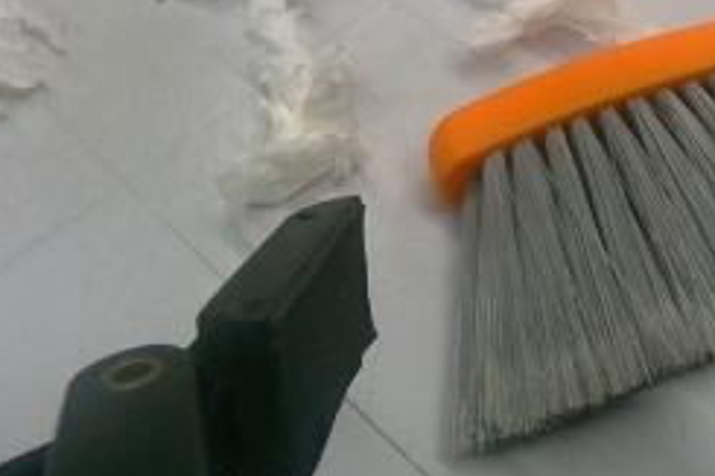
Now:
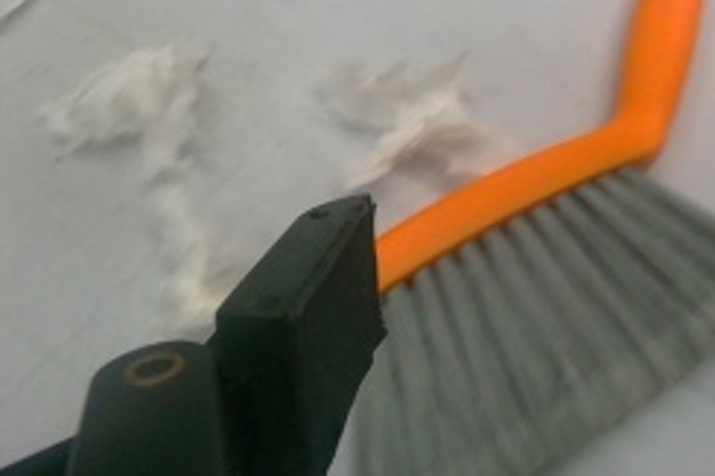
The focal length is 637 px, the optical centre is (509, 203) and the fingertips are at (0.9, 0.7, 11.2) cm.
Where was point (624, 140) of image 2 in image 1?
out of view
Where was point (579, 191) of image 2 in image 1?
out of view
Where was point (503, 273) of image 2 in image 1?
[649, 145]
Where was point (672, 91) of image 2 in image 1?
out of view
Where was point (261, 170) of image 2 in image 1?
[373, 31]
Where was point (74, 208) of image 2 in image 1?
[170, 43]
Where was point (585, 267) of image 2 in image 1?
out of view
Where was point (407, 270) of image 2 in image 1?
[522, 129]
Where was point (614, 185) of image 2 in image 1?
out of view
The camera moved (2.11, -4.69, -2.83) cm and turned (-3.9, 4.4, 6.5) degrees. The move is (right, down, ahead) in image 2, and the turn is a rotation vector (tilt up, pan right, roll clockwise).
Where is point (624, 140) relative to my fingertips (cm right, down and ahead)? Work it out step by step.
Match in image 1: out of view, so can't triangulate
Depth by eye ≈ 20.1 cm
Right of the camera = (x - centre x) · depth / focal length = (624 - 509) · 20.1 / 637 = 3.6 cm
Down from the camera = (y - centre y) · depth / focal length = (140 - 203) · 20.1 / 637 = -2.0 cm
From the fingertips = (right, down, depth) - fingertips = (3.6, -2.0, 20.1) - (0.9, 0.7, 11.2) = (2.7, -2.7, 8.9) cm
Between the fingers? no
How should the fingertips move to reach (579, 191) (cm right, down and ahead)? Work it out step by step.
Match in image 1: out of view, so can't triangulate
Depth by eye ≈ 19.3 cm
Right of the camera = (x - centre x) · depth / focal length = (579 - 509) · 19.3 / 637 = 2.1 cm
Down from the camera = (y - centre y) · depth / focal length = (191 - 203) · 19.3 / 637 = -0.4 cm
From the fingertips = (right, down, depth) - fingertips = (2.1, -0.4, 19.3) - (0.9, 0.7, 11.2) = (1.2, -1.1, 8.1) cm
Between the fingers? no
